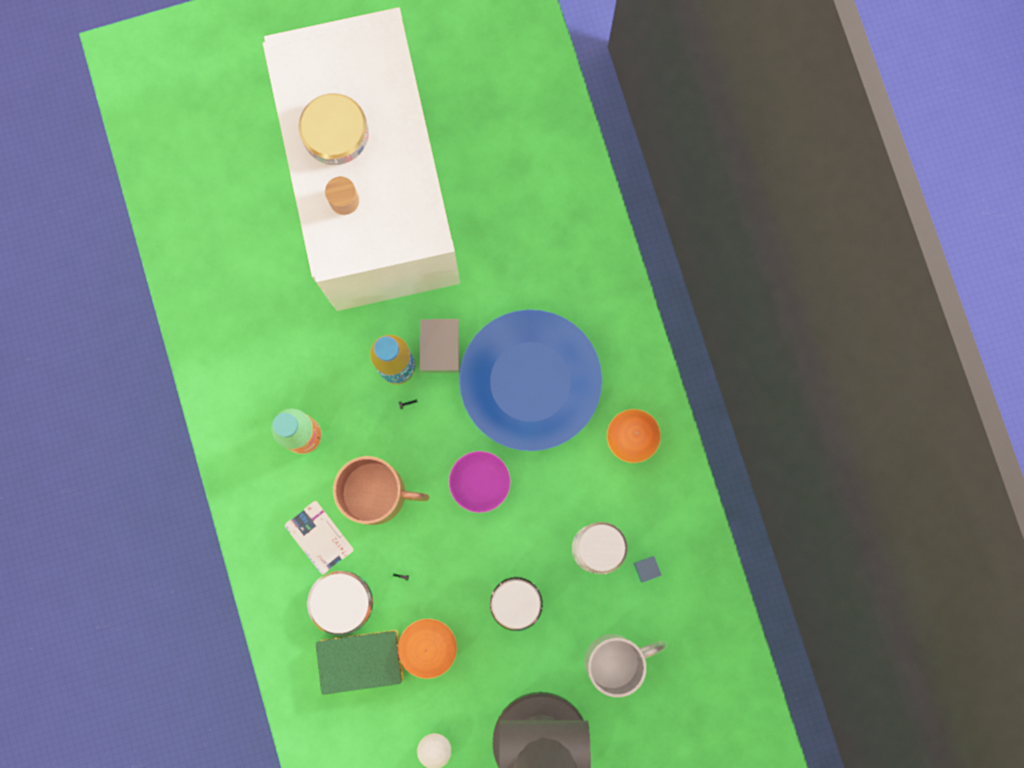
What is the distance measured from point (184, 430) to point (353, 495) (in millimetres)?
832

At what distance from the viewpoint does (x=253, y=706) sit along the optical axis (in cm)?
248.9

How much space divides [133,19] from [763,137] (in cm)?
91.1

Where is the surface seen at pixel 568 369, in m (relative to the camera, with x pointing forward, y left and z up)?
(1.856, -0.078, 0.020)

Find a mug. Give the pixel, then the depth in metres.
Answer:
(371, 491), 1.834 metres

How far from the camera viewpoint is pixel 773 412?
217.8 cm

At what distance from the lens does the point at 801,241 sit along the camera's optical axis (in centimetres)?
172.8

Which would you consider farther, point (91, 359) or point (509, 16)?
point (91, 359)

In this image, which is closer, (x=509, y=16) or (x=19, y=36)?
(x=509, y=16)

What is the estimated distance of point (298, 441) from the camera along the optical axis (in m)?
1.727

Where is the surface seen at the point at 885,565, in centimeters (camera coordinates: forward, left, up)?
(179.4, -49.9, -24.3)

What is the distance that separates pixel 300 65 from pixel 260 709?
1290mm

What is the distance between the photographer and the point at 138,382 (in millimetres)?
2568

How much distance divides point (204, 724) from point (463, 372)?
1.045 m

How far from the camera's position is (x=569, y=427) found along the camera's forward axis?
1.831 metres

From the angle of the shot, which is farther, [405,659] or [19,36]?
[19,36]

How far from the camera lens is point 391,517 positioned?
71.16 inches

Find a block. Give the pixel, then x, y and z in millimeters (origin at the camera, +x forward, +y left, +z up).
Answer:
[439,345], at (1835, 99, 53)

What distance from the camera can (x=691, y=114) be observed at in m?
2.120
